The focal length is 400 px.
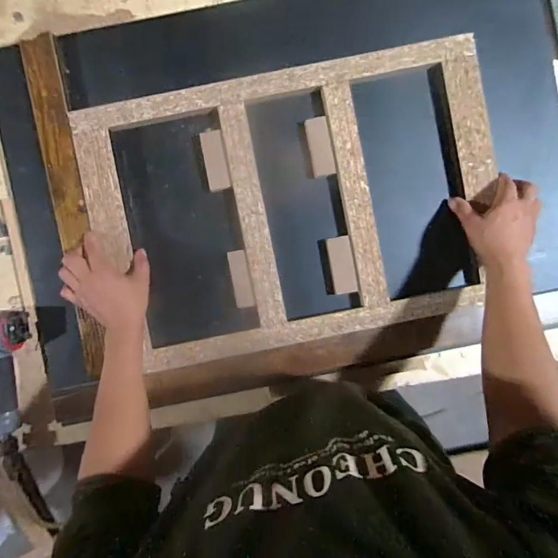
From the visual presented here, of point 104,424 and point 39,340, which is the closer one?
point 104,424

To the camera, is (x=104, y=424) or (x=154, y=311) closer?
(x=104, y=424)

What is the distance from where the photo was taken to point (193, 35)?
0.599m

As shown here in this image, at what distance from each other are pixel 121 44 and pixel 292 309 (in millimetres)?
454

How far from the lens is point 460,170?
56.6 centimetres

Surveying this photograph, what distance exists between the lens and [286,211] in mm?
590

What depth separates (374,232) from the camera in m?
0.562

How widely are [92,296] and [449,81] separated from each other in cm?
56.0

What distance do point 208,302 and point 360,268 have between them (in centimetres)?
21.9

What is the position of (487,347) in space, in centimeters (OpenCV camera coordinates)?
(23.8, 7.9, 45.8)

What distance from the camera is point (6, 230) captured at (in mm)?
586

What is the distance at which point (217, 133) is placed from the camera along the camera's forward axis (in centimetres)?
56.0

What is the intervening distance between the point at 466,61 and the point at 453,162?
13.6cm

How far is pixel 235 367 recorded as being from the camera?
22.33 inches

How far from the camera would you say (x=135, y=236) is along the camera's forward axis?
22.27 inches

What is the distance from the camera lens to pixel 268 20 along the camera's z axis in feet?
1.991

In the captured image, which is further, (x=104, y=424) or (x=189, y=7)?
(x=189, y=7)

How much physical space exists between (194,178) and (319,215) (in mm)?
187

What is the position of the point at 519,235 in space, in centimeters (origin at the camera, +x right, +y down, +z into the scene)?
(30.2, -5.5, 50.5)

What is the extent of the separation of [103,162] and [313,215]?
303 millimetres

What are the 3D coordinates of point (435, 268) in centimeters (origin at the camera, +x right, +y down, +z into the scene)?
(23.4, -1.5, 60.1)
